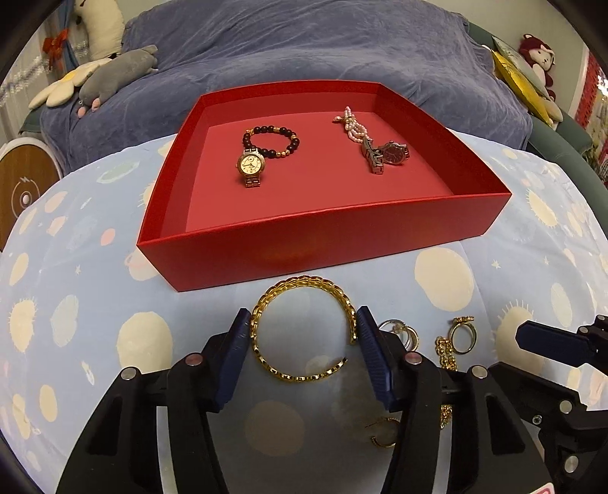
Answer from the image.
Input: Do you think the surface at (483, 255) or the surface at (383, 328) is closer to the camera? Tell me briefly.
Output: The surface at (383, 328) is in front.
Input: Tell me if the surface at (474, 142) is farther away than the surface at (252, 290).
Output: yes
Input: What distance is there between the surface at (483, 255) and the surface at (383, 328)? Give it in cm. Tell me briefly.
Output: The distance is about 11.1 centimetres.
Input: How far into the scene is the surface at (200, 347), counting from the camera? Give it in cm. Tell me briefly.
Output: Roughly 11.3 centimetres from the viewpoint.
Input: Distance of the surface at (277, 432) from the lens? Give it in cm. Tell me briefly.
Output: It's roughly 9.0 centimetres from the lens.
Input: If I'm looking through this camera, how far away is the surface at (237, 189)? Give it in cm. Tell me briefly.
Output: Estimated at 18.4 centimetres.
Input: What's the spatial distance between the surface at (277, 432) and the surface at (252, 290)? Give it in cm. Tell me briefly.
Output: Around 8.1 centimetres.
